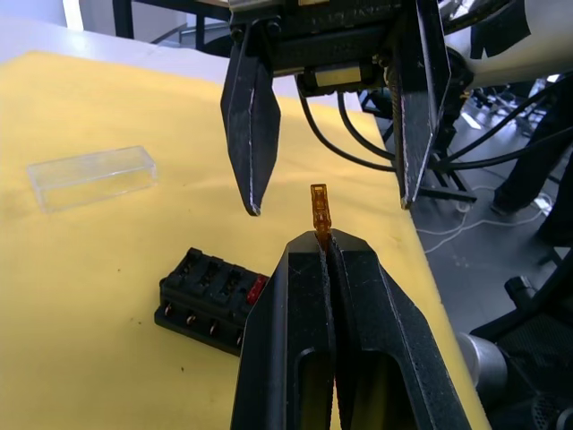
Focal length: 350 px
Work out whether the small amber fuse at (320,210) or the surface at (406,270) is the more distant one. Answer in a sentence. Between the small amber fuse at (320,210) and the surface at (406,270), the one lying at greater depth is the surface at (406,270).
